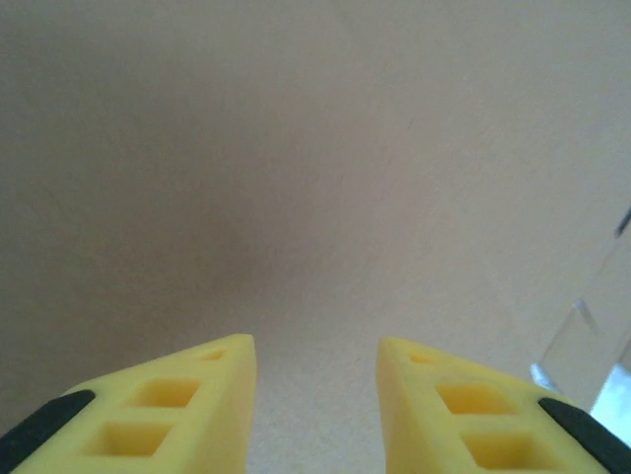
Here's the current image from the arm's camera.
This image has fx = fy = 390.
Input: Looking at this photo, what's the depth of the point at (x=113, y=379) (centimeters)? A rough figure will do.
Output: 7 centimeters
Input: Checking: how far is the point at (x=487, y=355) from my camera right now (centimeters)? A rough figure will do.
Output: 18 centimeters
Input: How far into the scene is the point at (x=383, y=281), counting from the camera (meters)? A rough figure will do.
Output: 0.15 meters
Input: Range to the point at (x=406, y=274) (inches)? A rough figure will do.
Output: 6 inches
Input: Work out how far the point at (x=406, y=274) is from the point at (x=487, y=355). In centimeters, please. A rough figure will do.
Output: 7 centimeters
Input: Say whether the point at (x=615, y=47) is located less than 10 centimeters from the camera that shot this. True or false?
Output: false
